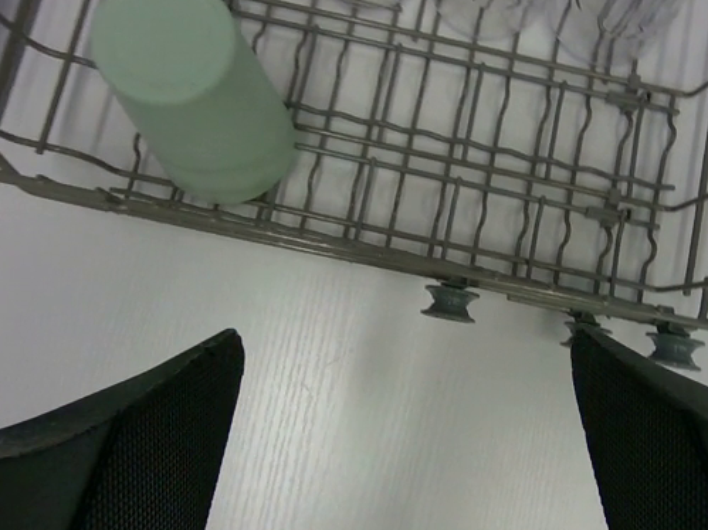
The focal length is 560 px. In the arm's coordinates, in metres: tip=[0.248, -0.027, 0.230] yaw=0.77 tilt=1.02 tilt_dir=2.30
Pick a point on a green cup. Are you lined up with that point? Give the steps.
Green cup: at (195, 85)
Where the gripper would land if lowered vertically: (386, 346)
Error right in the image ≈ -0.084 m
Error up in the image ≈ 0.108 m
Image right, in the arm's axes = (cos(yaw), sin(yaw)) = (cos(0.77), sin(0.77)) = (0.718, 0.696)
Image up, in the arm's axes = (-sin(yaw), cos(yaw)) = (-0.696, 0.718)
Move = error right × image right + error up × image up = -0.084 × (0.718, 0.696) + 0.108 × (-0.696, 0.718) = (-0.135, 0.019) m
New position = tip + move = (0.248, -0.027) + (-0.135, 0.019) = (0.113, -0.008) m
Distance to move = √((-0.135)² + 0.019²) = 0.136 m
Lined up (within 0.02 m)? 0.136 ≥ 0.02, so no
